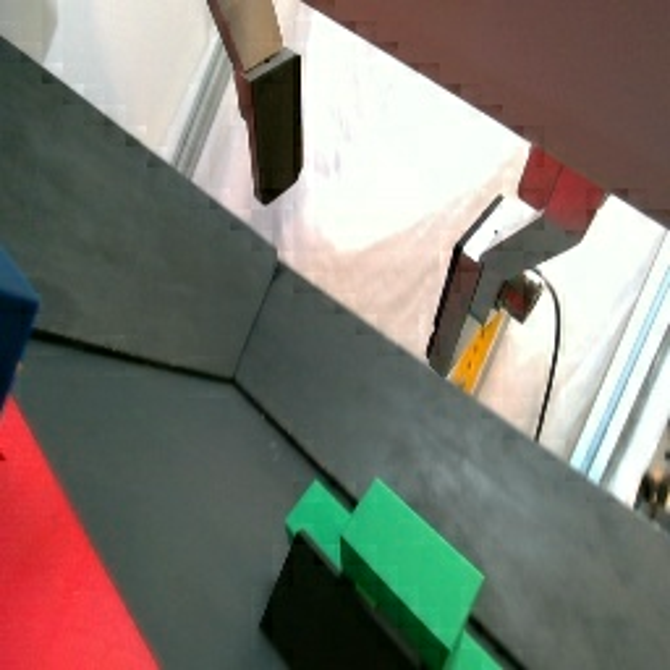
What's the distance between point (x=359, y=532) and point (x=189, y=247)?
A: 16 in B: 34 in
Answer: A
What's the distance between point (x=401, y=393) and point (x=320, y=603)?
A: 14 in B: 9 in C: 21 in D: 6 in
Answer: A
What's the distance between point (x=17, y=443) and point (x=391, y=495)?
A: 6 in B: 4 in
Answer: A
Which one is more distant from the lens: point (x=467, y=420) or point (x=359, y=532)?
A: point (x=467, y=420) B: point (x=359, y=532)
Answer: A
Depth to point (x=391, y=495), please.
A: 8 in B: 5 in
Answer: A
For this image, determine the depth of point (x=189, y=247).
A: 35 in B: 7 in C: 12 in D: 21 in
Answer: D
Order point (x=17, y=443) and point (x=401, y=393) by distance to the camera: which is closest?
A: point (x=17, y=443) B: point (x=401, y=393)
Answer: A
